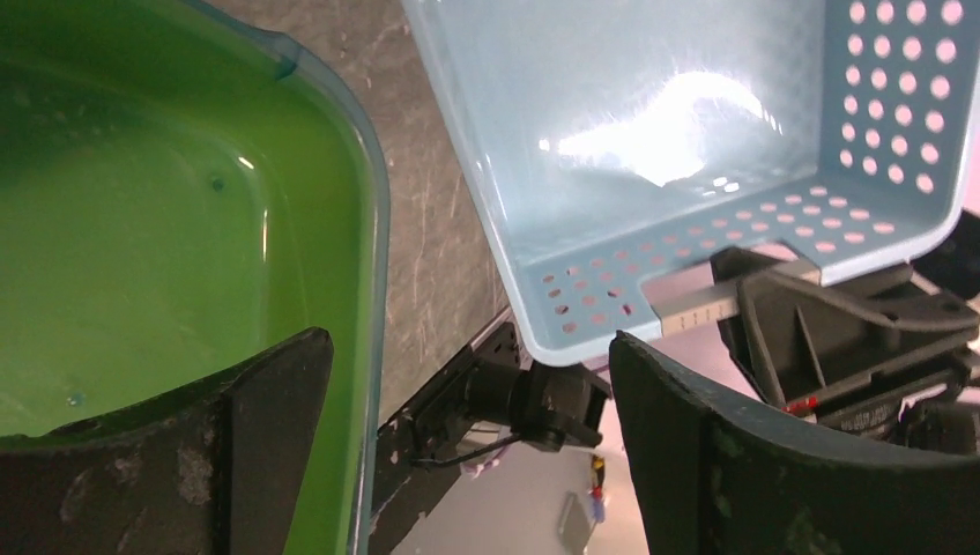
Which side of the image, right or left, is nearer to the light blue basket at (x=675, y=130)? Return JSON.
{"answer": "right"}
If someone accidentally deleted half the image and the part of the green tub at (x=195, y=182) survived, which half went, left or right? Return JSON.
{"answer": "right"}
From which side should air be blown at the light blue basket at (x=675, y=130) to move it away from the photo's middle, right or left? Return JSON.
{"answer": "left"}
